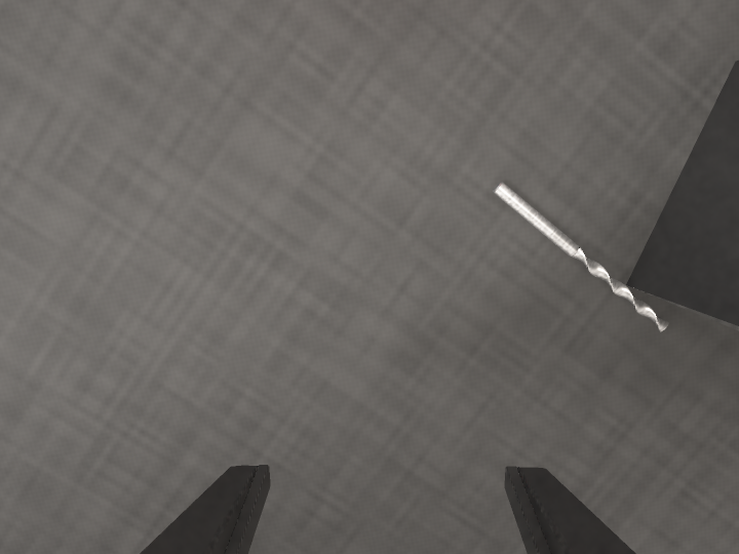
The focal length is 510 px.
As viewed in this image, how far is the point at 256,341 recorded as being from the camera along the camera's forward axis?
0.433 ft

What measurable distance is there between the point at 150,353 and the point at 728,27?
6.42 inches

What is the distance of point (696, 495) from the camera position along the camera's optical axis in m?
0.144

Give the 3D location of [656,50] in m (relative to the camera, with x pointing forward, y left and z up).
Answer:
(0.122, -0.069, 0.054)

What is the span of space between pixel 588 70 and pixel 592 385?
0.080 metres

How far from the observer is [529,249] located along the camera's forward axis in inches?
5.12

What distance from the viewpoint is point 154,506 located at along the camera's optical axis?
13.9cm

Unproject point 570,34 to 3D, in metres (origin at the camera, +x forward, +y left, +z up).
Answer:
(0.121, -0.048, 0.058)

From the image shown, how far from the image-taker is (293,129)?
0.403 feet

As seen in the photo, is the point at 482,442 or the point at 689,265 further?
the point at 482,442

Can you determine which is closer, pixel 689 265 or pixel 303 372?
pixel 689 265

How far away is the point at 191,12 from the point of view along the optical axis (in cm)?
11.8

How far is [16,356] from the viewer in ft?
0.429

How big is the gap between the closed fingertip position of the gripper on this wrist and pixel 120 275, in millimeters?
83

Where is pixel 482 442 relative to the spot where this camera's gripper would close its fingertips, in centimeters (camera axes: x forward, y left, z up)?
(4.8, -2.8, -1.0)

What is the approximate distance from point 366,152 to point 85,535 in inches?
5.05

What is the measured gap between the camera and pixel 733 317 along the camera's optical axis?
0.096 meters

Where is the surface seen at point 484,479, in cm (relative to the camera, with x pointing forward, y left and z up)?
(14.1, -3.2, -5.6)

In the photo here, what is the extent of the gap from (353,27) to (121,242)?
0.076m

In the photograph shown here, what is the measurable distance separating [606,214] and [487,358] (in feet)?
0.155

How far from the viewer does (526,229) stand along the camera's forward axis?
12.9 cm

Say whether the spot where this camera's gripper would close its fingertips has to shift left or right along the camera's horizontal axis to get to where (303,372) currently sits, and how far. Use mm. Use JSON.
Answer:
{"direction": "left", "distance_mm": 20}
